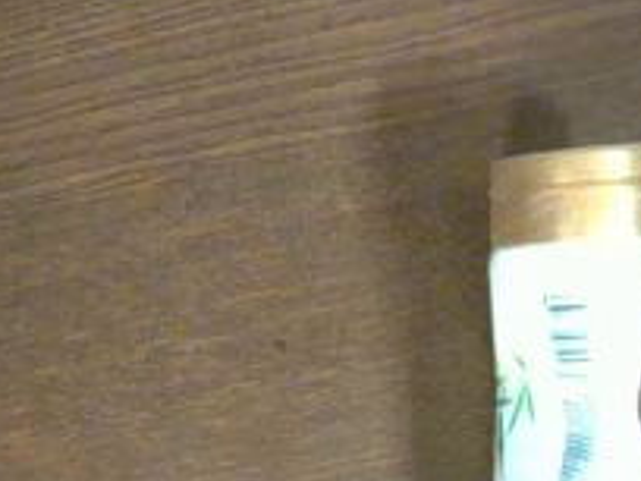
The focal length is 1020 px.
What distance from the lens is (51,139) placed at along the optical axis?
34.3 cm

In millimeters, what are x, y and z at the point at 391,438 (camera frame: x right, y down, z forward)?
(22, 65, 341)

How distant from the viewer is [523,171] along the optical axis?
321 millimetres

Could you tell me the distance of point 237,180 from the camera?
0.34m

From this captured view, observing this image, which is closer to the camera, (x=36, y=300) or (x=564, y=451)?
(x=564, y=451)

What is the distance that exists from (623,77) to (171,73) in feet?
0.48

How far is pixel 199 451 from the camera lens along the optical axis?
1.103 ft

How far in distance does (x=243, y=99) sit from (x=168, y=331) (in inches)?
3.22

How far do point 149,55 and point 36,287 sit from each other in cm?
8.8

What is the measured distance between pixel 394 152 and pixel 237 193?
5.3 cm

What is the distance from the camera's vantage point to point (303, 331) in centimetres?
34.2

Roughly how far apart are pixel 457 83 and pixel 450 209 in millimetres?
41

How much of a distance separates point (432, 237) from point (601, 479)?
0.09 metres

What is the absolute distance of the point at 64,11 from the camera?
1.138ft

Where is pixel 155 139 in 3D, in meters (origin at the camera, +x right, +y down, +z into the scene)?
(-0.056, -0.034, 0.345)

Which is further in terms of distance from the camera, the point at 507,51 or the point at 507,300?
the point at 507,51

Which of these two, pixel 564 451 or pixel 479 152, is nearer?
pixel 564 451

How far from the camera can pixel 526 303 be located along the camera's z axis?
12.34 inches

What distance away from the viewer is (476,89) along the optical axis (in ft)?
1.16

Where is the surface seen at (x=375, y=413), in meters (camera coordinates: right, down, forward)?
(0.017, 0.057, 0.341)

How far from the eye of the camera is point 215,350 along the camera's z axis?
0.34 meters
